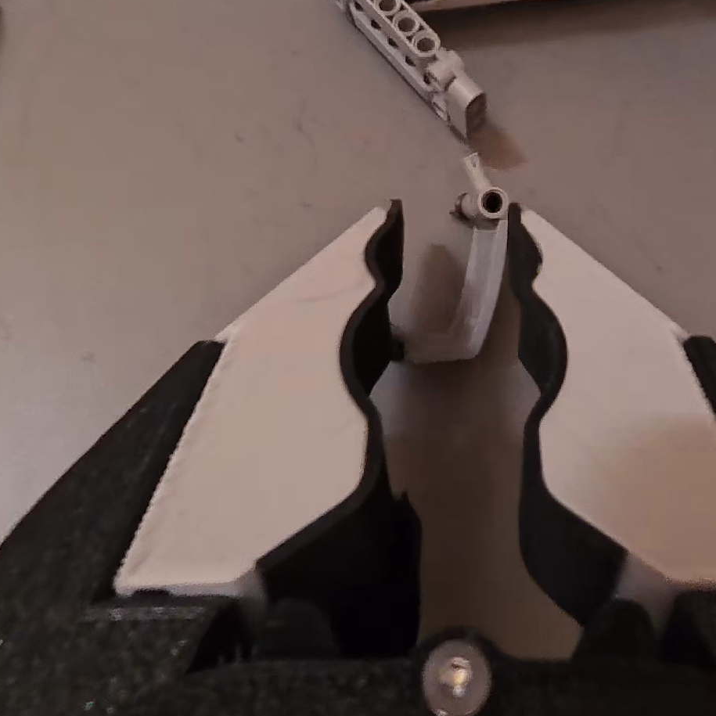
(1) how much behind the point at column 609, row 340 is the point at column 427, row 533
Give it in inches. Answer in a sentence.
Solution: The point at column 427, row 533 is more remote from the camera than the point at column 609, row 340 by 2.7 inches.
(2) Give the depth of the point at column 420, row 482 relative to the camera. Give it in inches. Answer in a sentence.
Solution: The camera depth at the point at column 420, row 482 is 6.3 inches.
(3) please estimate depth for the point at column 528, row 159
Give it in inches. Answer in a sentence.
Solution: The camera is separated from the point at column 528, row 159 by 7.1 inches.
(4) What's the camera's distance to the point at column 369, row 595 in inches? Answer in a sentence.
Solution: The camera sees the point at column 369, row 595 at a depth of 6.1 inches.
(5) What depth does the camera see the point at column 195, row 295 at in inches? Answer in a sentence.
Solution: In camera coordinates, the point at column 195, row 295 has a depth of 6.7 inches.
(6) Could you tell me how far apart the point at column 427, row 533 and the point at column 609, row 340 really are in inches? Answer in a sentence.
Solution: The point at column 609, row 340 lies at a distance from the point at column 427, row 533 of about 3.3 inches.
(7) What's the depth of the point at column 607, row 197 in this frame in inches? Answer in a sentence.
Solution: Relative to the camera, the point at column 607, row 197 sits at a depth of 7.0 inches.
